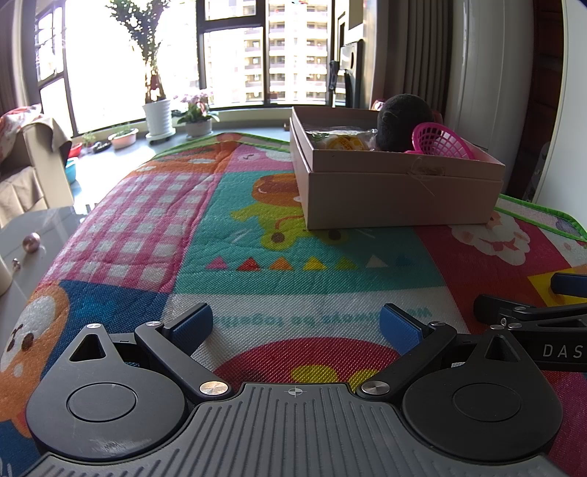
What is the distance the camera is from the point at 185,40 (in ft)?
7.004

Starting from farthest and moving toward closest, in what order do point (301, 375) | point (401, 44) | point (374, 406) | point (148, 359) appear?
point (401, 44) > point (301, 375) > point (148, 359) > point (374, 406)

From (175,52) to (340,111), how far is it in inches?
115.55

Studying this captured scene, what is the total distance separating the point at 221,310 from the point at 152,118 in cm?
277.3

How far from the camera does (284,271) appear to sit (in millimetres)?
188

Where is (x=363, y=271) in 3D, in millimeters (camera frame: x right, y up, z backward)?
(48, -21, -188)

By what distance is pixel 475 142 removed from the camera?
0.794 m

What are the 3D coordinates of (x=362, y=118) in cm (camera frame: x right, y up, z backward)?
(9.3, 16.9, -34.4)

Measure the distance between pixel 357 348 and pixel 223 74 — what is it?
9.984 ft

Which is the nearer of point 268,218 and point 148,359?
point 148,359

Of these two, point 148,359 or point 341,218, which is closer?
point 148,359

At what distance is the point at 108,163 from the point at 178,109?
0.890 meters

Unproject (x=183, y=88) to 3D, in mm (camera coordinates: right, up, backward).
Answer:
(-1195, 1648, -2461)

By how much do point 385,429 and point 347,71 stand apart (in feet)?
5.815

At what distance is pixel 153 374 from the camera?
60 millimetres

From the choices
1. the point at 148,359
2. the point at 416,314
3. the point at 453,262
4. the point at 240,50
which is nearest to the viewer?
the point at 148,359

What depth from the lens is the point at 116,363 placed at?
61 millimetres

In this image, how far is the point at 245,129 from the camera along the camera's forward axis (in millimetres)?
2506

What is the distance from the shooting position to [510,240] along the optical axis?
21.8 centimetres

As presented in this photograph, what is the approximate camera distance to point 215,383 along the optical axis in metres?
0.062

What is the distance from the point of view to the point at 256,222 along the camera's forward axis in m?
0.235

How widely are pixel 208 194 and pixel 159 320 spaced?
0.163m

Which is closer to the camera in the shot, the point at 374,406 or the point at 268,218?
the point at 374,406
